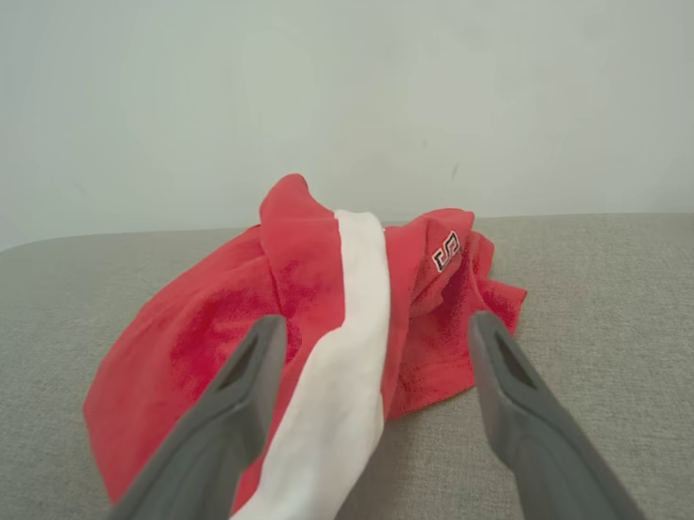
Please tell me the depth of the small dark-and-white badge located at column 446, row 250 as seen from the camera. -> 20.7 centimeters
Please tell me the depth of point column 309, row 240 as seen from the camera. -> 18.4 centimeters
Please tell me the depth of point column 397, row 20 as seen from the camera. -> 51.1 centimeters
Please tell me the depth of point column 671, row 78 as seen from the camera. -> 44.4 centimeters
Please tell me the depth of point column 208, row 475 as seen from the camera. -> 7.0 centimeters
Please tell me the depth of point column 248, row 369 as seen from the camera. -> 9.2 centimeters
